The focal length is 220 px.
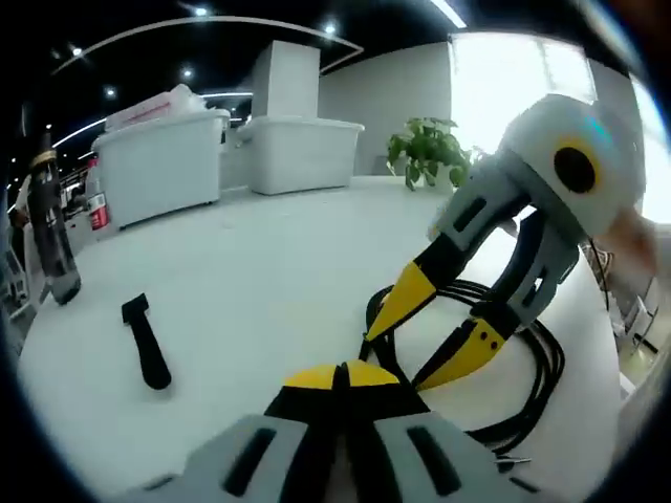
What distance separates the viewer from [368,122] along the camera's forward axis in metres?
2.847

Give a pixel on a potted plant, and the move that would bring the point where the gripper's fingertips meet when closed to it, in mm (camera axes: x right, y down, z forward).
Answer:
(425, 157), offset (326, -436, 641)

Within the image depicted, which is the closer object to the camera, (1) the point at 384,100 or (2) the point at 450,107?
(2) the point at 450,107

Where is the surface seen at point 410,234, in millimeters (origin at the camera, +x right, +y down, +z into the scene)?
(110, -36, 347)

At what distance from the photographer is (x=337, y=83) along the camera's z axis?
3063 mm

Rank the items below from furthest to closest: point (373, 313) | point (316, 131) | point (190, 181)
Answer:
point (316, 131)
point (190, 181)
point (373, 313)

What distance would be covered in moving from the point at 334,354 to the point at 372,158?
3253 millimetres

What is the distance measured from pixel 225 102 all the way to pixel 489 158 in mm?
5565

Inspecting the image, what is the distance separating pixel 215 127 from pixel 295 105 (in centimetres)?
250.5

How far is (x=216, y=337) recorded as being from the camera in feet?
0.444

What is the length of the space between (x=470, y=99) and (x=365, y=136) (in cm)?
169.8

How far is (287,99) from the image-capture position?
2244mm

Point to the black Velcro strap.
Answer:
[147,344]

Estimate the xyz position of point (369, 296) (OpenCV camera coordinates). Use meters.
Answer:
(0.024, 0.035, 0.193)

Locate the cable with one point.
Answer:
[540, 367]

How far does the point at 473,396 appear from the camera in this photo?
3.77 inches

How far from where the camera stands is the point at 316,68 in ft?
7.425

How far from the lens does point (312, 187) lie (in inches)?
27.66

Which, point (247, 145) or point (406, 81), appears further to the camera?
point (406, 81)

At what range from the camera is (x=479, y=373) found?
0.110 m
